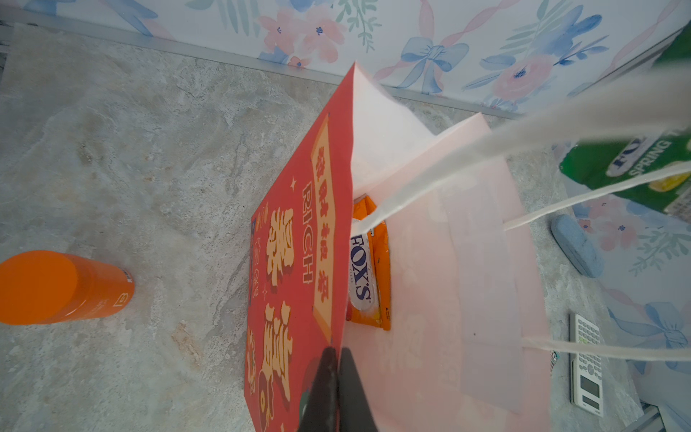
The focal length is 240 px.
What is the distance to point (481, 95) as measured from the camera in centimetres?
62.2

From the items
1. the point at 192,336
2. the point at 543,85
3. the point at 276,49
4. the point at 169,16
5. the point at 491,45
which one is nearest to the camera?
the point at 192,336

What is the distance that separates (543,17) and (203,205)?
2.205 ft

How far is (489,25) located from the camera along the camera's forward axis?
17.75 inches

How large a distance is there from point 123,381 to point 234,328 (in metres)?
0.116

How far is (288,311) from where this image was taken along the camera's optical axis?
0.140 meters

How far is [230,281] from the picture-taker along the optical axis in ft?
1.052

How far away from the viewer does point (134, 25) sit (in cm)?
36.6

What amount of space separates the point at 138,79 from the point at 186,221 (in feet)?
0.693

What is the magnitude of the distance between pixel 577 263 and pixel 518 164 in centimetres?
26.5

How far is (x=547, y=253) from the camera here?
571 millimetres

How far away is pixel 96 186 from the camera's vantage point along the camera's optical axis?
0.969 feet

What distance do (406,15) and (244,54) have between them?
28.9 centimetres

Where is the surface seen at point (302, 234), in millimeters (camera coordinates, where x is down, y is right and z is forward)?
(7, -20, 132)

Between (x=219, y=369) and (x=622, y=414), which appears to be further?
(x=622, y=414)

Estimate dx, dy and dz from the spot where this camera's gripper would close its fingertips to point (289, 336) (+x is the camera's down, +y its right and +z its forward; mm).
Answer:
(10, -28, 41)

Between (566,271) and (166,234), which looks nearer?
(166,234)

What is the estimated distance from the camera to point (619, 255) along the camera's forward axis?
0.622m

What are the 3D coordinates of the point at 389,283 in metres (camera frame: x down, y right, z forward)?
(0.061, 0.051, 0.249)

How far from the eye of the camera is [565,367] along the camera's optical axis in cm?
49.7

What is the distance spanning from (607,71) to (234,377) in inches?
39.57

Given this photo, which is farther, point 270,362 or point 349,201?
point 270,362

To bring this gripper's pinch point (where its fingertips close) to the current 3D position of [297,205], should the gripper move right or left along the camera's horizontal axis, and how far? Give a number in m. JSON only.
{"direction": "left", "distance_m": 0.025}

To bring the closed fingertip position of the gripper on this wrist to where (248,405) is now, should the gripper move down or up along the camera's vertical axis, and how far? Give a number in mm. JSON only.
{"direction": "down", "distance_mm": 116}

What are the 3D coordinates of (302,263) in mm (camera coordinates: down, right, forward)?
(21, -20, 128)

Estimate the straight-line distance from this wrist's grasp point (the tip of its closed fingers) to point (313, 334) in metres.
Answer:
0.016

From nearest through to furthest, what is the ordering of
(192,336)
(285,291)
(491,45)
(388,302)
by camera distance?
(285,291)
(388,302)
(192,336)
(491,45)
